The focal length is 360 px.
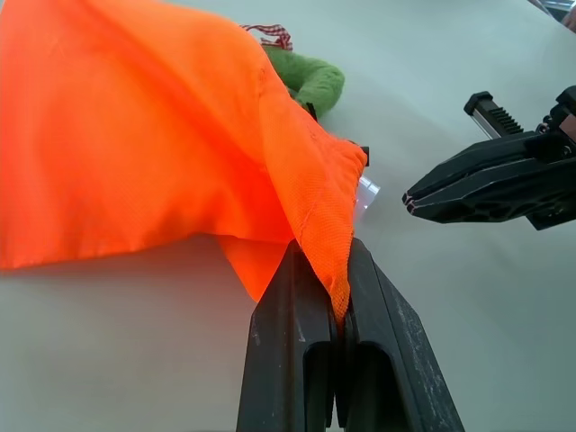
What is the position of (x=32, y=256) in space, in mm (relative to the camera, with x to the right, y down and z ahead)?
(-88, 13, 122)

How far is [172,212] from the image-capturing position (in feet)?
0.412

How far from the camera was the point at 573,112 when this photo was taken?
0.144m

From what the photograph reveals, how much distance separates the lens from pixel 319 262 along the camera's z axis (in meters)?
0.070

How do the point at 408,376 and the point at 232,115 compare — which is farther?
the point at 232,115

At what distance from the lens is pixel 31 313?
0.113m

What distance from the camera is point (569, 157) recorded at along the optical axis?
146 millimetres

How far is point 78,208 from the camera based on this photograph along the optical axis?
0.421 feet

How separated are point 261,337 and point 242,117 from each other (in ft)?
0.218

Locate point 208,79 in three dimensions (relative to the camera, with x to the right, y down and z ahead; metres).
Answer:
(-0.025, -0.043, 0.111)

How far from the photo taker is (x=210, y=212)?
0.127 m

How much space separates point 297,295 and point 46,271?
10.0 centimetres

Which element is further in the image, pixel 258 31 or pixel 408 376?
pixel 258 31

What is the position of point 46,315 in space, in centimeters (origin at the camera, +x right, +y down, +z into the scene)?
(-7.8, 3.2, 11.4)

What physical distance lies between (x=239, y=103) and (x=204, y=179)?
33 millimetres

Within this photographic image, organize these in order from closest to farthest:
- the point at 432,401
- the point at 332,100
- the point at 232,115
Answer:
the point at 432,401
the point at 232,115
the point at 332,100

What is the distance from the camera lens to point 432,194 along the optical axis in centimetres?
14.6

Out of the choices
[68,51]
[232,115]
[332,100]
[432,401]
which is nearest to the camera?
[432,401]

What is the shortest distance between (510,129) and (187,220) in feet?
0.554

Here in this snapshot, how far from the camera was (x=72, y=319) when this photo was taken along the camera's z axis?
0.115m
